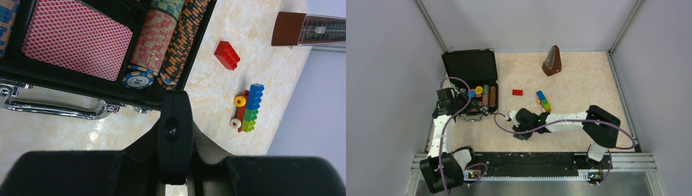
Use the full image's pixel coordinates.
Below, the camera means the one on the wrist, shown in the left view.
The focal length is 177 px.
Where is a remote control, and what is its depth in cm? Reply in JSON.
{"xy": [289, 29], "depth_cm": 47.1}
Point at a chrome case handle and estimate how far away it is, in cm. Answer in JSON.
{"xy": [49, 109], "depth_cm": 18.6}
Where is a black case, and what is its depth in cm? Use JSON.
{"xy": [61, 79], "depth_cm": 16.2}
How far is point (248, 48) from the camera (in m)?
0.437
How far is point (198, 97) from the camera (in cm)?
36.1
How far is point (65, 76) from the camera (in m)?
0.168
